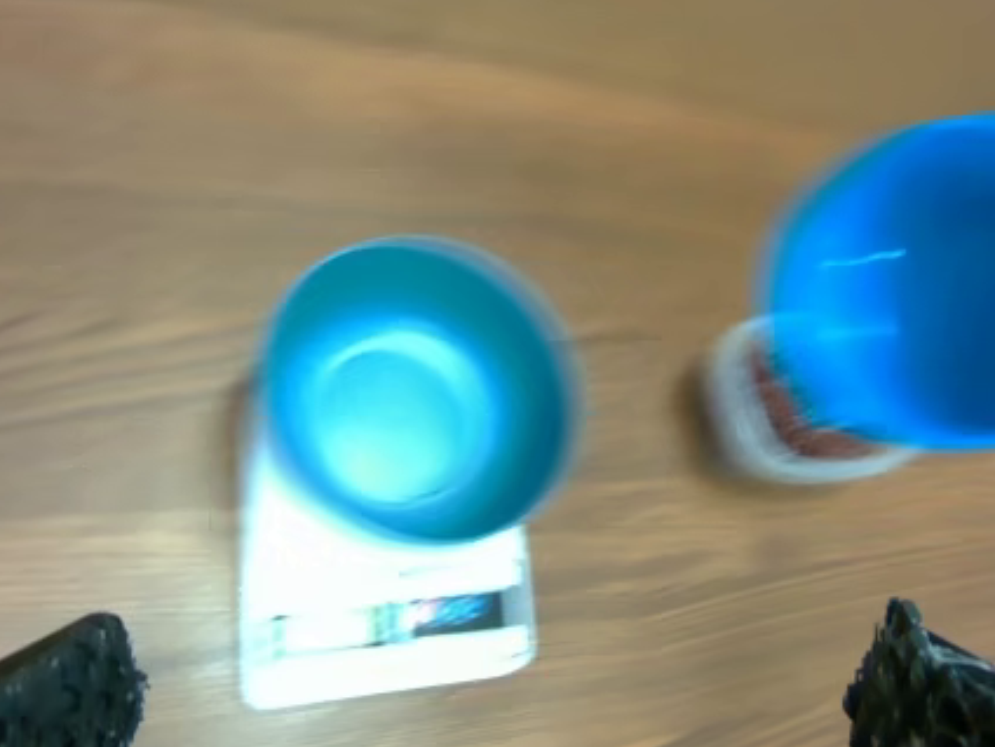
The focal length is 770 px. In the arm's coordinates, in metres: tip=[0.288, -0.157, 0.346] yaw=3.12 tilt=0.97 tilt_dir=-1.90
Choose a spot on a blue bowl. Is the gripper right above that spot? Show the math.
Blue bowl: at (421, 395)
Going straight down, the gripper lands at: (228, 729)
Offset right in the image ≈ 0.078 m
Offset up in the image ≈ 0.184 m
Image right, in the arm's axes = (cos(yaw), sin(yaw)) = (cos(3.12), sin(3.12)) = (-1.000, 0.022)
Image up, in the arm's axes = (-sin(yaw), cos(yaw)) = (-0.022, -1.000)
Move = offset right × image right + offset up × image up = 0.078 × (-1.000, 0.022) + 0.184 × (-0.022, -1.000) = (-0.082, -0.182) m
New position = tip + move = (0.288, -0.157) + (-0.082, -0.182) = (0.206, -0.339) m
Length of the move = √((-0.082)² + (-0.182)²) = 0.200 m
Lined up (within 0.02 m)? 0.200 ≥ 0.02, so no
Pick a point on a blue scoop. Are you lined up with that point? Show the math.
Blue scoop: at (989, 290)
Going straight down, the gripper lands at: (228, 729)
Offset right in the image ≈ 0.150 m
Offset up in the image ≈ 0.104 m
Image right, in the arm's axes = (cos(yaw), sin(yaw)) = (cos(3.12), sin(3.12)) = (-1.000, 0.022)
Image up, in the arm's axes = (-sin(yaw), cos(yaw)) = (-0.022, -1.000)
Move = offset right × image right + offset up × image up = 0.150 × (-1.000, 0.022) + 0.104 × (-0.022, -1.000) = (-0.152, -0.101) m
New position = tip + move = (0.288, -0.157) + (-0.152, -0.101) = (0.136, -0.258) m
Length of the move = √((-0.152)² + (-0.101)²) = 0.182 m
Lined up (within 0.02 m)? 0.182 ≥ 0.02, so no
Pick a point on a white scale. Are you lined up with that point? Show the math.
White scale: at (378, 614)
Going straight down, the gripper lands at: (228, 729)
Offset right in the image ≈ 0.068 m
Offset up in the image ≈ 0.059 m
Image right, in the arm's axes = (cos(yaw), sin(yaw)) = (cos(3.12), sin(3.12)) = (-1.000, 0.022)
Image up, in the arm's axes = (-sin(yaw), cos(yaw)) = (-0.022, -1.000)
Move = offset right × image right + offset up × image up = 0.068 × (-1.000, 0.022) + 0.059 × (-0.022, -1.000) = (-0.069, -0.058) m
New position = tip + move = (0.288, -0.157) + (-0.069, -0.058) = (0.219, -0.215) m
Length of the move = √((-0.069)² + (-0.058)²) = 0.090 m
Lined up (within 0.02 m)? 0.090 ≥ 0.02, so no
